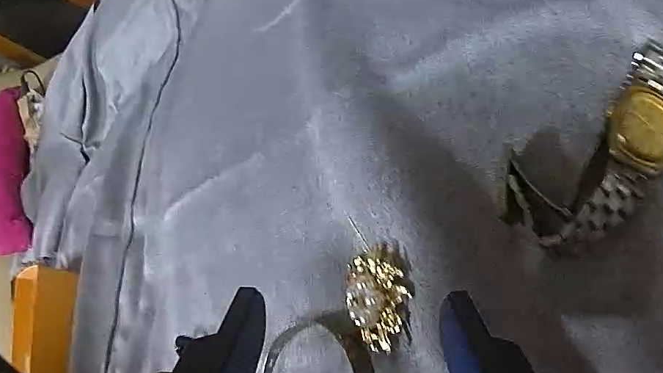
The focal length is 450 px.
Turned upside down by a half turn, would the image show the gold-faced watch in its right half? no
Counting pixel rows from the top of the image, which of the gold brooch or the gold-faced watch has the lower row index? the gold-faced watch
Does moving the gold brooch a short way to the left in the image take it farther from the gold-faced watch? yes
